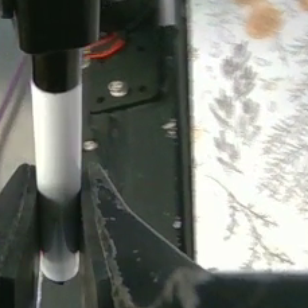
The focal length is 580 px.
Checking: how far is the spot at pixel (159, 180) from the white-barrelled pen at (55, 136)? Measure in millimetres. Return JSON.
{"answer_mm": 347}
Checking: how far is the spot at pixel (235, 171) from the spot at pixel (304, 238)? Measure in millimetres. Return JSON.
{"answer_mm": 66}
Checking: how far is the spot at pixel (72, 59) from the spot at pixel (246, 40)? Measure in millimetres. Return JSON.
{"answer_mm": 385}
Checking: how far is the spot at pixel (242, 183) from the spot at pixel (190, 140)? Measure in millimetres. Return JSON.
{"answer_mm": 56}
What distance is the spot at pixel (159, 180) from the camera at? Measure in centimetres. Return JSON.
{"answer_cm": 45.4}
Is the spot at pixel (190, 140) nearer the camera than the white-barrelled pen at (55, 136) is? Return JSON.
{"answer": false}
